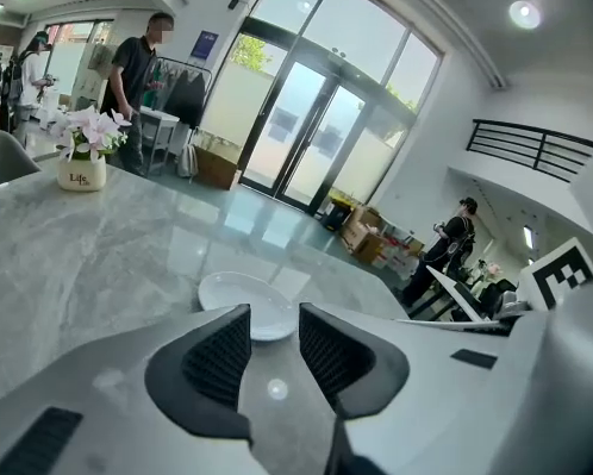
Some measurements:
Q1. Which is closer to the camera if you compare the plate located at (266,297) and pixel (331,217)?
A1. the plate located at (266,297)

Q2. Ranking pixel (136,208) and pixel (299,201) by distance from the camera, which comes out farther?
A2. pixel (299,201)

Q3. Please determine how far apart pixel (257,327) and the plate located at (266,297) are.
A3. 7 cm

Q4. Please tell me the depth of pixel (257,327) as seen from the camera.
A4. 27 cm

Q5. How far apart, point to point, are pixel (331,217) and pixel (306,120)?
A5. 175 cm

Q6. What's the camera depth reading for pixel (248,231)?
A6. 50 cm

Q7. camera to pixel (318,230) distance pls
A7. 312 cm

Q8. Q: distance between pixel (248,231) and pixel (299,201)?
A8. 295 cm

